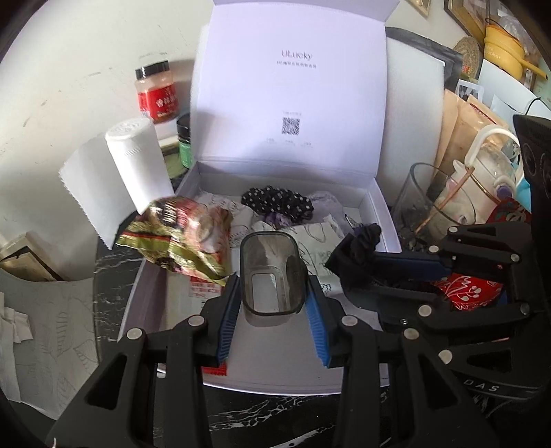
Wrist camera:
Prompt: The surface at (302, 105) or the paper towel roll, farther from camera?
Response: the surface at (302, 105)

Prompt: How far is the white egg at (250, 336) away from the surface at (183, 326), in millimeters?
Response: The camera can't see the white egg from here.

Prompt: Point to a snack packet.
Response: (179, 238)

